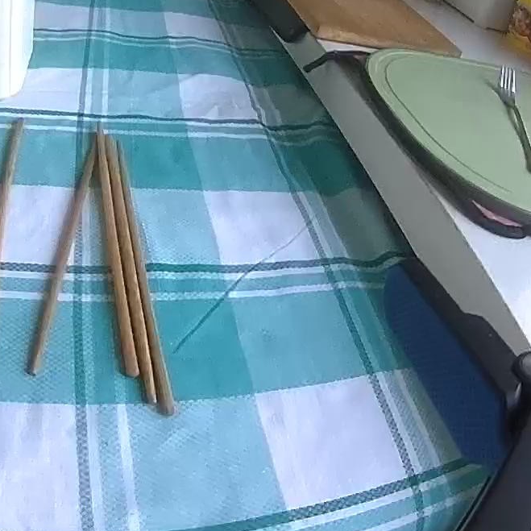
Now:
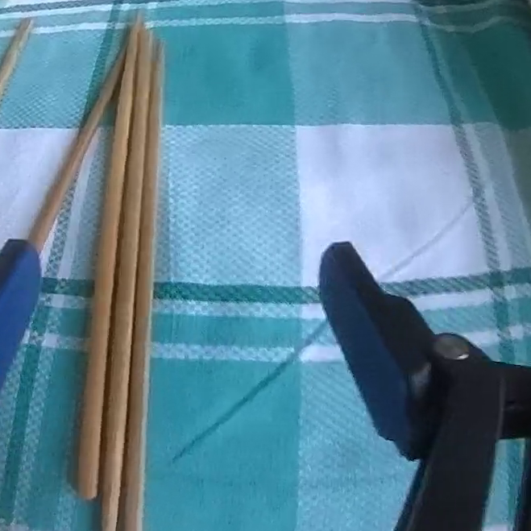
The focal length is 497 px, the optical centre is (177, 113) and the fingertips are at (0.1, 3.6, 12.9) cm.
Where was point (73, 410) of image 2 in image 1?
[112, 332]
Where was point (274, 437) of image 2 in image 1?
[225, 334]
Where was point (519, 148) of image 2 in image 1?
[331, 203]
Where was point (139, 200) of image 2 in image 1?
[127, 225]
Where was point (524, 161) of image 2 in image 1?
[334, 209]
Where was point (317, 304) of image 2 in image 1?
[231, 273]
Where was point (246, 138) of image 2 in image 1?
[177, 196]
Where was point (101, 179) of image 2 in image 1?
[98, 214]
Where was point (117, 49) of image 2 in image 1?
[87, 144]
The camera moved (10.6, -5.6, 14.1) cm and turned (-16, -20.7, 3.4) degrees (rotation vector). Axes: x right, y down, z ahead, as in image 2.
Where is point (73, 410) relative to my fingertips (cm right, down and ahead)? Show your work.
Match in image 1: (112, 332)
Lens distortion: too large to triangulate
Depth by eye ≈ 14.9 cm
Right of the camera ≈ -3.6 cm
Down from the camera ≈ 10.4 cm
Offset = (right, down, depth) − fingertips = (-3.6, 10.4, 14.9) − (0.1, 3.6, 12.9) = (-3.7, 6.8, 2.0) cm
Would closing now pinch that exact spot? no
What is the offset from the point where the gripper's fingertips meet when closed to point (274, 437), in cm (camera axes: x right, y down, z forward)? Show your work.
Match in image 1: (225, 334)
Lens distortion: too large to triangulate
Depth by eye ≈ 13.6 cm
Right of the camera ≈ 3.2 cm
Down from the camera ≈ 10.7 cm
Offset = (right, down, depth) − fingertips = (3.2, 10.7, 13.6) − (0.1, 3.6, 12.9) = (3.1, 7.1, 0.7) cm
Would closing now pinch that exact spot? no
